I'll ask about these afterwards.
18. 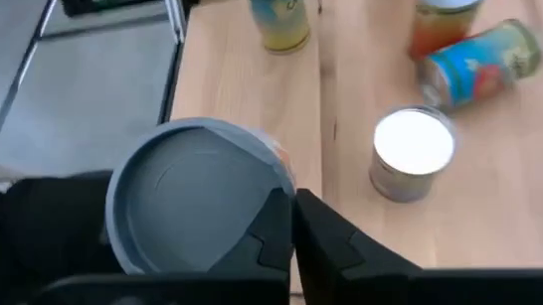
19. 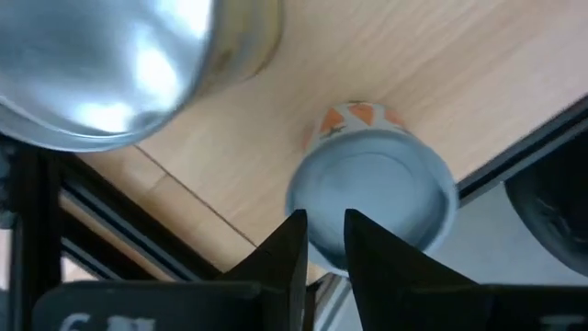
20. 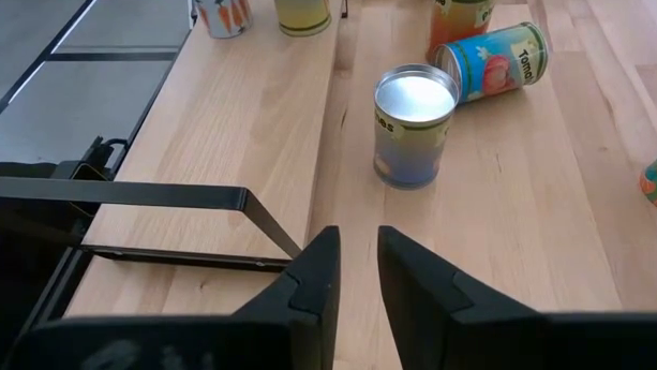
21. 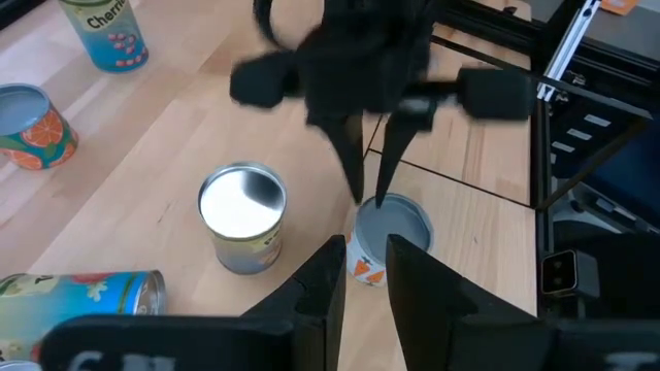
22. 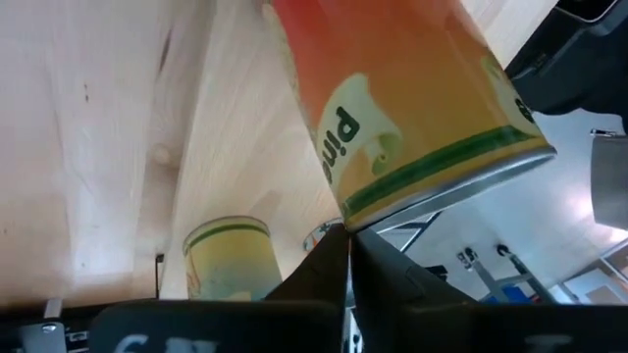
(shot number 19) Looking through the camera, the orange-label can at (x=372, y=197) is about 12.0 cm away.
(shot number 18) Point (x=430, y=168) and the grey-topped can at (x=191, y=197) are 22.0 cm apart.
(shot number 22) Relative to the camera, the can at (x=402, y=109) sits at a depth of 7.9 cm.
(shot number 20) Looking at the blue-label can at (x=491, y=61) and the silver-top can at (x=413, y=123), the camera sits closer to the silver-top can.
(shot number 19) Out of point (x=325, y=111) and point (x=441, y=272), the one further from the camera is point (x=325, y=111).
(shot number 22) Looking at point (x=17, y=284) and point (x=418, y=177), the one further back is point (x=17, y=284).
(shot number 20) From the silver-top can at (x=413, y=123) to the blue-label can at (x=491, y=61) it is 14.9 cm.
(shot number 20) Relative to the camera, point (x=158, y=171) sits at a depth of 33.5 cm.
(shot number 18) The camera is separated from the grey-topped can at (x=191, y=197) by 11.6 cm.
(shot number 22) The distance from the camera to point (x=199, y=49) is 18.8 cm.
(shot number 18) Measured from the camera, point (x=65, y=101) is 167.8 cm away.
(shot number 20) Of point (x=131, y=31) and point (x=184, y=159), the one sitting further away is point (x=131, y=31).
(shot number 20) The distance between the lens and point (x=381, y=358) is 26.7 cm.
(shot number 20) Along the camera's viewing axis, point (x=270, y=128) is 35.0 cm out.
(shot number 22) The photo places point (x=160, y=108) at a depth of 20.5 cm.
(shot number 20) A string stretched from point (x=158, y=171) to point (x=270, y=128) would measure 11.6 cm.
